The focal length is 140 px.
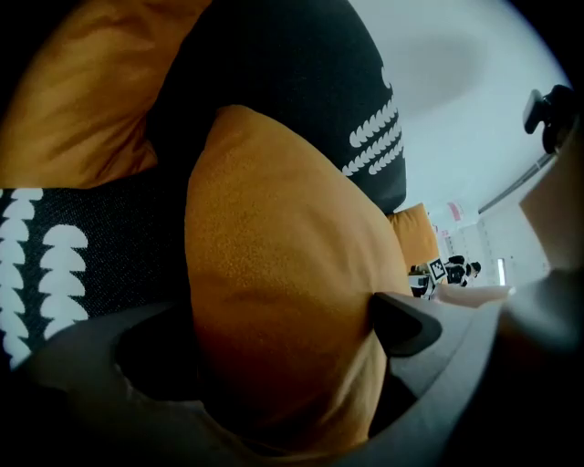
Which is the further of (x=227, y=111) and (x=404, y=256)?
(x=404, y=256)

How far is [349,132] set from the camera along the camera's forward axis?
218mm

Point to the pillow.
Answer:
[275,302]

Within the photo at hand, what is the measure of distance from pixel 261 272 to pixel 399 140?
0.440 meters

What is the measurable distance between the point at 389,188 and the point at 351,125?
1.185 feet

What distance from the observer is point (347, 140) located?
0.234 m

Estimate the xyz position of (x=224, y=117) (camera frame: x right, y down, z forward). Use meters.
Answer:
(-0.076, -0.127, 0.117)

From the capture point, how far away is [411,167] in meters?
0.461

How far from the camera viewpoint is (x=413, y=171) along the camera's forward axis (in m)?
0.485

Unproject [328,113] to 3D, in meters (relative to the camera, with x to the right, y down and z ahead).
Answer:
(0.057, -0.190, 0.178)

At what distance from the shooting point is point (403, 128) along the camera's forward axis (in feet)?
0.911

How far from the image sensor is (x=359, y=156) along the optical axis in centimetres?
27.8

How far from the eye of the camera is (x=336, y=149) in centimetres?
24.6

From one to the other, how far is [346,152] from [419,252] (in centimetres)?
60.0

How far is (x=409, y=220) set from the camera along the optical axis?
1.901 ft

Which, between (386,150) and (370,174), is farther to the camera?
(370,174)

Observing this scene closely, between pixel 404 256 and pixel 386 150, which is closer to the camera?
pixel 386 150

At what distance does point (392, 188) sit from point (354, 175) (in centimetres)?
27.1
